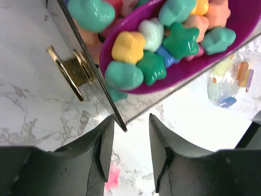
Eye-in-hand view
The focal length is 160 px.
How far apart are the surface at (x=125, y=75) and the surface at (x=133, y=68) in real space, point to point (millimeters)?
7 millimeters.
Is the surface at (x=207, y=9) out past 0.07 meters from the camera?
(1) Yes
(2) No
(1) Yes
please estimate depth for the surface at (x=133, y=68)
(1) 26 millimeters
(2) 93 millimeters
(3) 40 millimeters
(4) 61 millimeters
(2) 93 millimeters
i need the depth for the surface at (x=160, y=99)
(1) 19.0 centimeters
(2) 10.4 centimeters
(1) 19.0 centimeters
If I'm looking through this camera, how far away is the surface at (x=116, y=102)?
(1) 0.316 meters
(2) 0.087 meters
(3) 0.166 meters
(3) 0.166 meters
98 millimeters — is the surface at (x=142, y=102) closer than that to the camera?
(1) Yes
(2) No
(2) No
